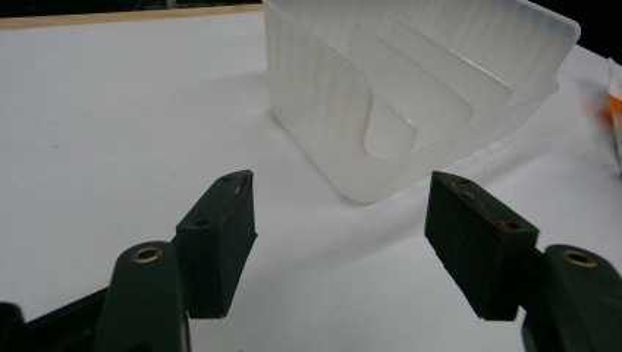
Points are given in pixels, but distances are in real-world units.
What is the distance between pixel 197,66 and pixel 478,87, measured point to point?
Answer:
Somewhere around 24.4cm.
Looking at this photo, what's the depth of pixel 333,81?
Answer:
Maybe 17.1cm.
Is it the case that pixel 60,231 is closer to the camera than pixel 534,304?
Answer:
No.
Looking at this photo, would you say pixel 478,87 is nearer to the camera than pixel 197,66?
Answer:
Yes.
Distance, pixel 60,231 to pixel 539,165?
Answer:
About 35.8cm.
